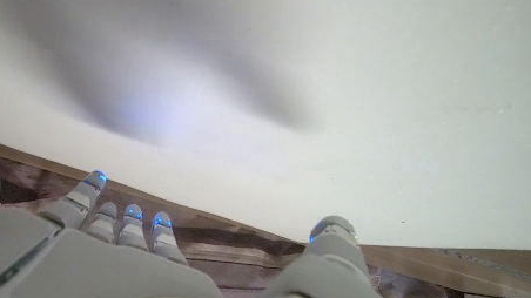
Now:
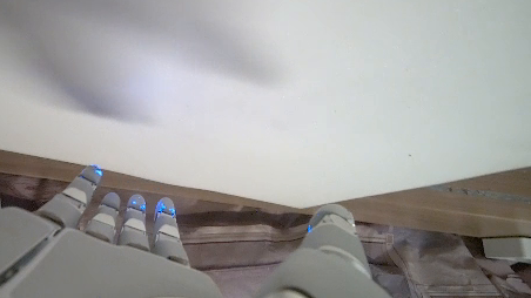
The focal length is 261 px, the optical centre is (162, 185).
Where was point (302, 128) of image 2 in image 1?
[314, 181]
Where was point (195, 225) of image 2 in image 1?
[191, 240]
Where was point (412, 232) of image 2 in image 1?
[399, 277]
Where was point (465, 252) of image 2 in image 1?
out of view
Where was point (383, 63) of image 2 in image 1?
[406, 147]
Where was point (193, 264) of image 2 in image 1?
hidden
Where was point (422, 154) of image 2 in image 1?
[425, 222]
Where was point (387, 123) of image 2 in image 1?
[397, 193]
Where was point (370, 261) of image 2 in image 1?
out of view
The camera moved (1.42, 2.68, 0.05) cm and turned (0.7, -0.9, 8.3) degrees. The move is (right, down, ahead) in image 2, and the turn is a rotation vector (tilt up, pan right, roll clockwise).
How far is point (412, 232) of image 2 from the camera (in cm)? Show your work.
In image 1: (399, 277)
Lens distortion: small, but non-square pixels can throw off triangulation
Depth: about 67.3 cm
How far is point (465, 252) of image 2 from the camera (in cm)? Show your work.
In image 1: out of view, so can't triangulate
Depth: about 64.9 cm
